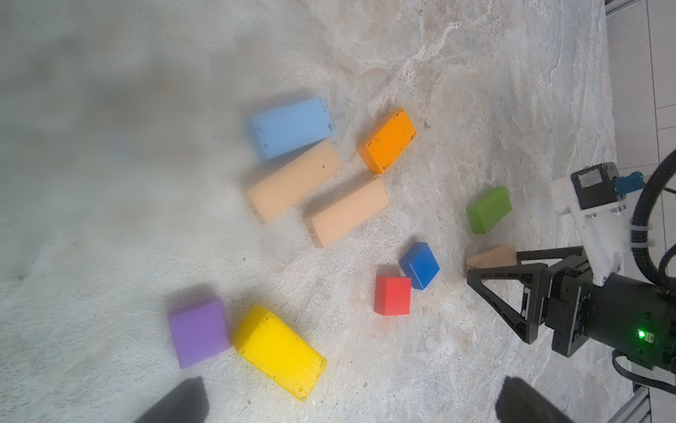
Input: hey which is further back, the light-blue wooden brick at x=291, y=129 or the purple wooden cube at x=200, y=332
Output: the light-blue wooden brick
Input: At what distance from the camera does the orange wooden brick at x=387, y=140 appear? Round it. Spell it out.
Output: twenty-eight centimetres
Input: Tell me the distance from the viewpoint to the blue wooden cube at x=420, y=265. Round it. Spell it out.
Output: twenty-nine centimetres
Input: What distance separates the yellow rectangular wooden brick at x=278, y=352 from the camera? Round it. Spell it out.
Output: twenty centimetres
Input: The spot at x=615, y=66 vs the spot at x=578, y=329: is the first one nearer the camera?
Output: no
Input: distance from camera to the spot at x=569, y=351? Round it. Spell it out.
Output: twenty-five centimetres
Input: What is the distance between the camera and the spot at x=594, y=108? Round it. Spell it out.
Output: fifty-four centimetres
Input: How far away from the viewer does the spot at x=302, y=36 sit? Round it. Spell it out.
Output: twenty-five centimetres
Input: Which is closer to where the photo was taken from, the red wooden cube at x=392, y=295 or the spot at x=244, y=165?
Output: the spot at x=244, y=165
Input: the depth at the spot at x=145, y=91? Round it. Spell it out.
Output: twenty centimetres
